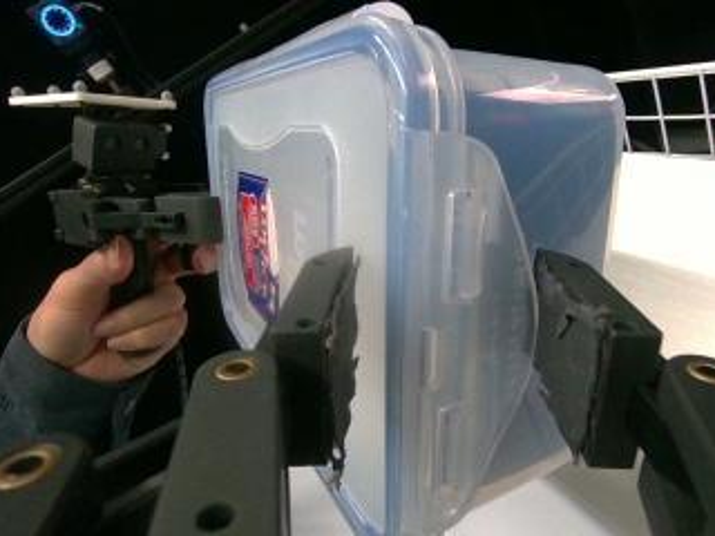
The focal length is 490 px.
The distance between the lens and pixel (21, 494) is fifty-two millimetres.
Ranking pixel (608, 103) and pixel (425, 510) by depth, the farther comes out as pixel (608, 103).
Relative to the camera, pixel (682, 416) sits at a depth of fifty-nine millimetres.
